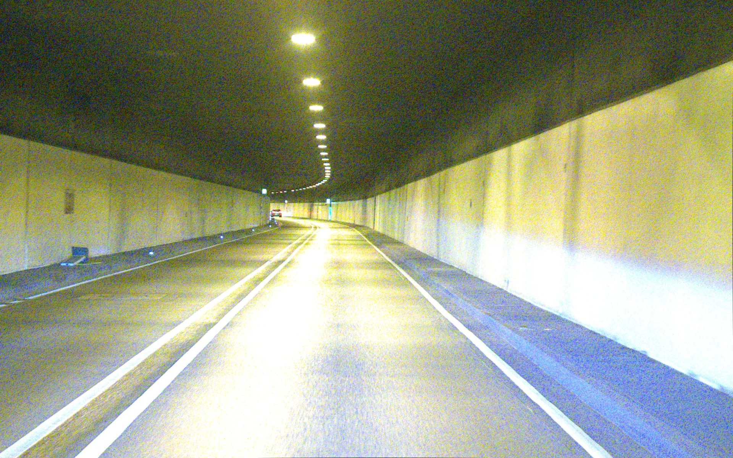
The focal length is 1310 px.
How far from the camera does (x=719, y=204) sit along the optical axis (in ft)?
35.6

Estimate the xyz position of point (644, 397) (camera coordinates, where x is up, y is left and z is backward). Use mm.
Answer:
(-1383, -2251, -10516)

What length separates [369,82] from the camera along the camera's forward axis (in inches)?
1305

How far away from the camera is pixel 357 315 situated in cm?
2019

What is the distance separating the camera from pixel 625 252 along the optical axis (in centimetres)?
1442

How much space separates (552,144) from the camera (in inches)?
783

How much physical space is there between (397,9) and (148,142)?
22.2 metres

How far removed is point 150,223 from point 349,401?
107 feet

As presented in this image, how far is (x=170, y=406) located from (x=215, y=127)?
42603 millimetres

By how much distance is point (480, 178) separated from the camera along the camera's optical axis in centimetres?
3054

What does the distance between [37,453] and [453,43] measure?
18.0m

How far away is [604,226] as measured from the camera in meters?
15.7

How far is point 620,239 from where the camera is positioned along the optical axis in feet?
48.0

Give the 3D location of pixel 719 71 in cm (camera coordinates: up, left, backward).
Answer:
(129, -300, -1105)

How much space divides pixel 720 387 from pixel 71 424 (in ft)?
16.6

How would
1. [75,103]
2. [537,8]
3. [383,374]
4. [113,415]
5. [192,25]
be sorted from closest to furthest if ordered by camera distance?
[113,415]
[383,374]
[537,8]
[192,25]
[75,103]

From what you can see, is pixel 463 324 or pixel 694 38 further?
pixel 463 324

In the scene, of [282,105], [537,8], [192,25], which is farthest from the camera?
[282,105]

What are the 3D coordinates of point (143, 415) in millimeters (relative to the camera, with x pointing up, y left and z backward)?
(-1463, 1700, -10090)

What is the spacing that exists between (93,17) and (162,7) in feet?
6.09

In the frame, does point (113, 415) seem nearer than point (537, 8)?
Yes

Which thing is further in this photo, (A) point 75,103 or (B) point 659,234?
(A) point 75,103

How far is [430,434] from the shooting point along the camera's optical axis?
30.7 feet
